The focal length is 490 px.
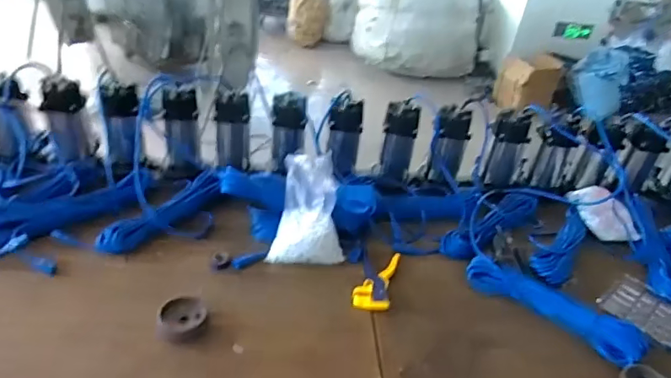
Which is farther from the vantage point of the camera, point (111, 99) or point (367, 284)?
point (111, 99)

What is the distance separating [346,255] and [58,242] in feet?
2.04

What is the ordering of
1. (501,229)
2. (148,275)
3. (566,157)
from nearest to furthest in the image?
1. (148,275)
2. (501,229)
3. (566,157)

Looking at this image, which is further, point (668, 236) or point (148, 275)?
point (668, 236)

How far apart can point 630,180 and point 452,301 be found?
0.74 meters

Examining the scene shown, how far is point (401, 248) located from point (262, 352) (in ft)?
1.32

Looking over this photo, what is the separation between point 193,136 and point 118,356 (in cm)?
63.6

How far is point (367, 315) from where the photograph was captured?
37.82 inches

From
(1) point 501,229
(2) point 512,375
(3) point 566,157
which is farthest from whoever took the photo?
(3) point 566,157

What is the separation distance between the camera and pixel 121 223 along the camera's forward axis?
3.471 ft

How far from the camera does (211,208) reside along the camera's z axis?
118.6 cm

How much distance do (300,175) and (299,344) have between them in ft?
1.16

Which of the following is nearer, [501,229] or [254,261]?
[254,261]

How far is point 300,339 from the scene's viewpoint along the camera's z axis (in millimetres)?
905

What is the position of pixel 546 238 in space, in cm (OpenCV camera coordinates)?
(57.7, 13.5, 134.3)

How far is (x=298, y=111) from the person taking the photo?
48.89 inches

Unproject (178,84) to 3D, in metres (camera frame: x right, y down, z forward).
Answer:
(-0.382, -0.253, 1.195)

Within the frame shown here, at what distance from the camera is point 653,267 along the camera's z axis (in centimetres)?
113.1

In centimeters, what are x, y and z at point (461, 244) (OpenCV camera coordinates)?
(29.1, 12.7, 113.3)

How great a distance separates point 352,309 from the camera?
38.36 inches

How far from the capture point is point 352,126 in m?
1.28

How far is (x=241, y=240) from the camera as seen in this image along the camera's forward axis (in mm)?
1116

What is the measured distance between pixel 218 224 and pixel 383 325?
45.8 cm
